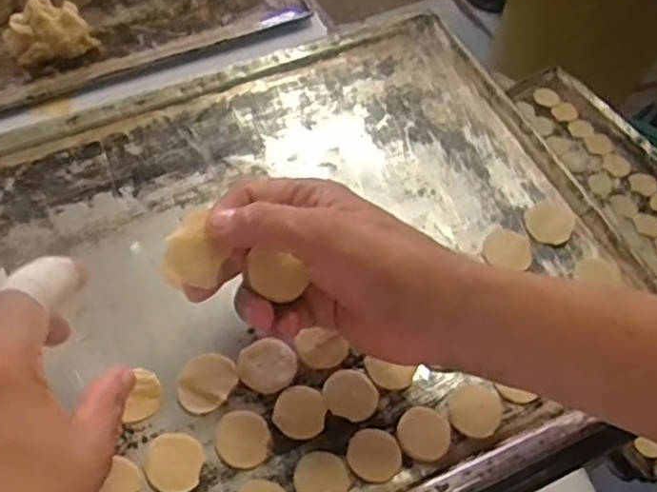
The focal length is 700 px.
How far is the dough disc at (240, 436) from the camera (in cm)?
38.0
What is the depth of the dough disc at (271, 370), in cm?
39.8
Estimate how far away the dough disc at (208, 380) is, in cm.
39.2
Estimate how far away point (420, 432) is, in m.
0.38
